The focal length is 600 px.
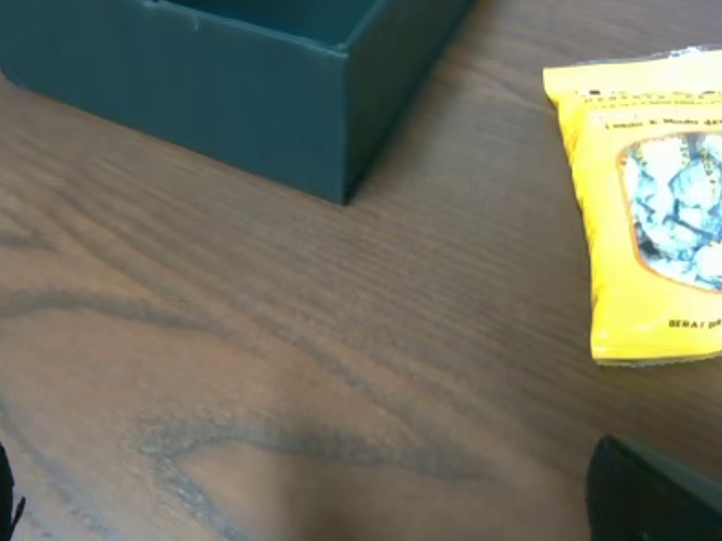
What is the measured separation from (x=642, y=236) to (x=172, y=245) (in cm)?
18.1

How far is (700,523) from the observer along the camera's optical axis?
0.075 meters

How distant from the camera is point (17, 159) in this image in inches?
10.58

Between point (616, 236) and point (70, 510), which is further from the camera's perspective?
point (616, 236)

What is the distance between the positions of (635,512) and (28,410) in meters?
0.195

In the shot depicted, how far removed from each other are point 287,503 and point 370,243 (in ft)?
0.356

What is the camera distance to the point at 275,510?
0.187 m

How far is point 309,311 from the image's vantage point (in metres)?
0.229

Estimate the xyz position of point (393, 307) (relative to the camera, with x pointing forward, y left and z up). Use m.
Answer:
(0.232, -0.012, -0.014)

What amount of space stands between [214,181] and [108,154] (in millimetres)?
57

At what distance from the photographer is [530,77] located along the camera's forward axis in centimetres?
31.4

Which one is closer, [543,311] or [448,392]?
[448,392]

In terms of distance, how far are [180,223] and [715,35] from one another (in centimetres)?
30.0

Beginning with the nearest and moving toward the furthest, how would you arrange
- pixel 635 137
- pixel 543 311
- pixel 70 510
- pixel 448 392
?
pixel 70 510 → pixel 448 392 → pixel 543 311 → pixel 635 137

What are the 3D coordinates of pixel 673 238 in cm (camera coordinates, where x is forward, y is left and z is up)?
(22.5, -11.0, 1.1)

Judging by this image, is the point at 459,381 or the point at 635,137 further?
the point at 635,137

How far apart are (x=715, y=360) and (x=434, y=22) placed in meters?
0.186

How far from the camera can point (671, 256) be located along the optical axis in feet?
0.724

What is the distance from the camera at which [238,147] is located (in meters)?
0.253

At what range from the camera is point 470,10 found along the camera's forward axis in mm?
348

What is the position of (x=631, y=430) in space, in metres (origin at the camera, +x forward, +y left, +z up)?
(0.210, -0.090, -0.054)

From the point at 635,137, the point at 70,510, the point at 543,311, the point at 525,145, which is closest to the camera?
the point at 70,510

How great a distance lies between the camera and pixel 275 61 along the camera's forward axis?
0.207 m
